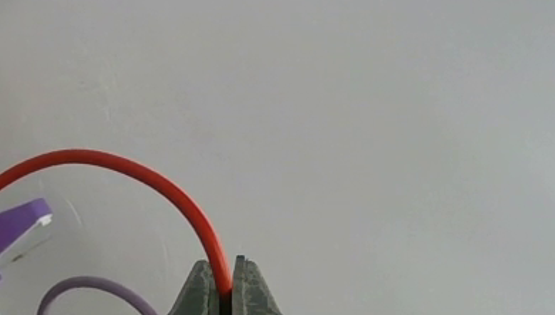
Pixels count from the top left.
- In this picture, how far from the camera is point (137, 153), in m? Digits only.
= 0.898
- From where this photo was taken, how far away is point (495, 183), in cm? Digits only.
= 82.5
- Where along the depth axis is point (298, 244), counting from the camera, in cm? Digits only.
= 86.2
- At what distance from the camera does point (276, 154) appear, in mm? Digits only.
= 868
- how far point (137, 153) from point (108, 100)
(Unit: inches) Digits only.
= 3.6
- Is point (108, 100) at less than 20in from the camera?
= No
